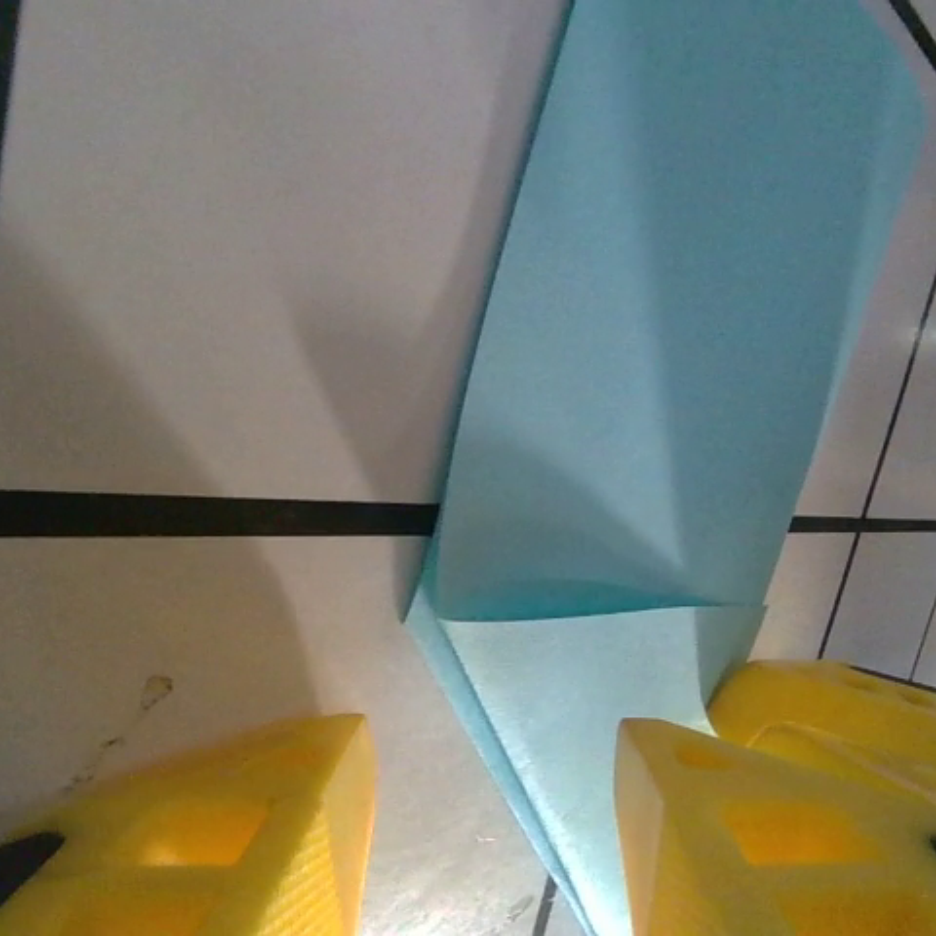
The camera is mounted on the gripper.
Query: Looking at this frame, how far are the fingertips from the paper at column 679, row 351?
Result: 0.067 meters
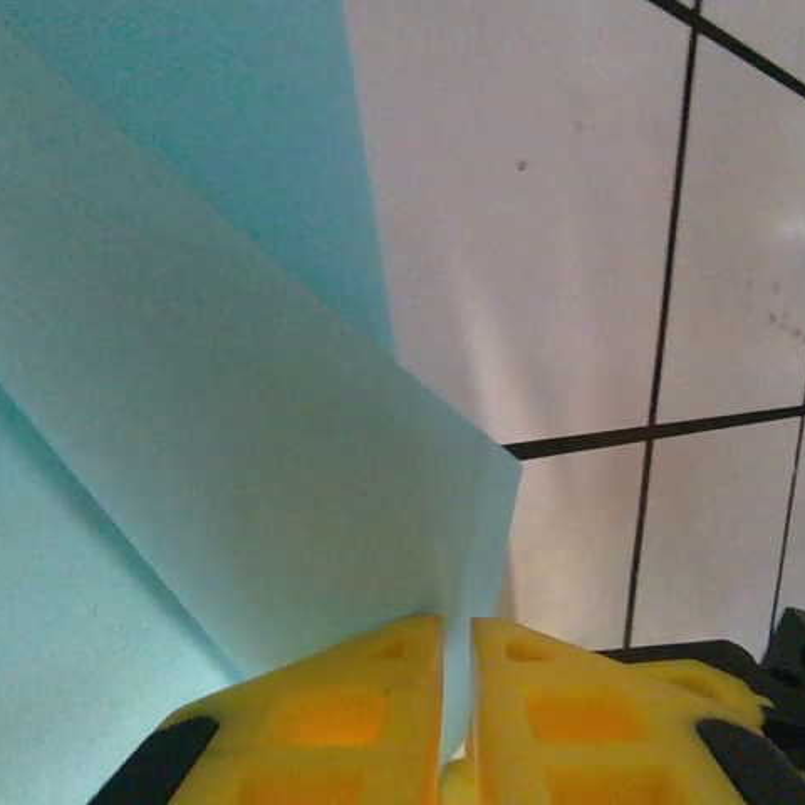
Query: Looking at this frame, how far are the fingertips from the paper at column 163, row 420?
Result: 0.050 meters
